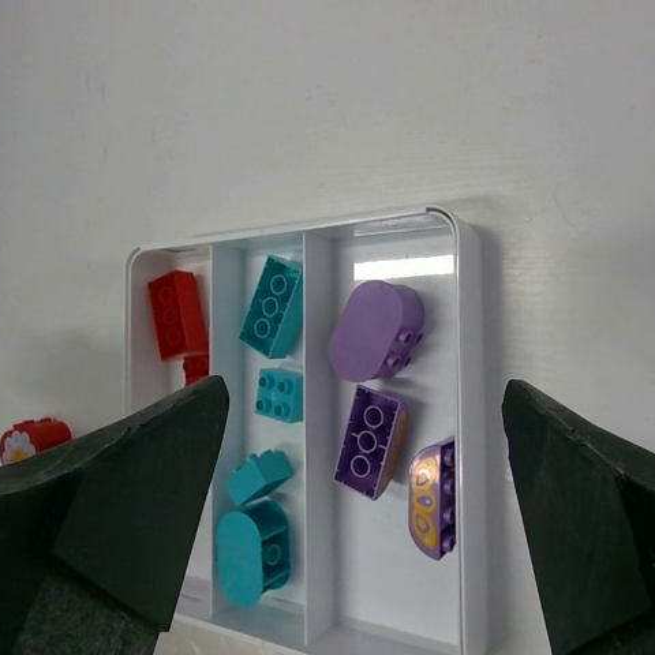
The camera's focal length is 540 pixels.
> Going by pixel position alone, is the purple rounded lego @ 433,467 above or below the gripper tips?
Below.
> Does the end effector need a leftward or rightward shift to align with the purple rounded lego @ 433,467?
Right.
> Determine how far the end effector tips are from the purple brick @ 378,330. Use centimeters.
16.6 cm.
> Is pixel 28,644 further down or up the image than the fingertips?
Down.
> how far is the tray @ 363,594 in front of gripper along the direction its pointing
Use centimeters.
0.7 cm.
